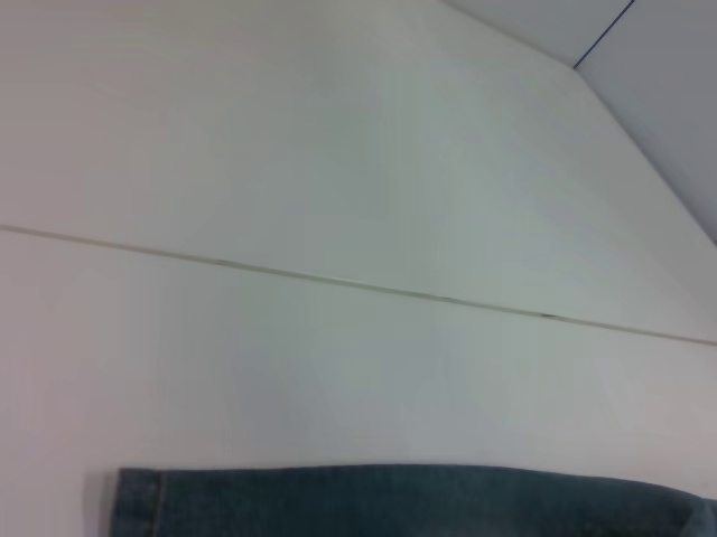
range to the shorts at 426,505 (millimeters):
343
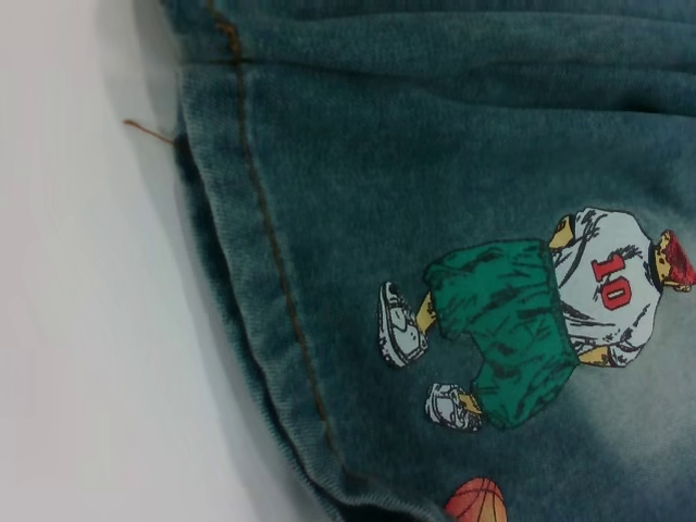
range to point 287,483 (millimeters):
174
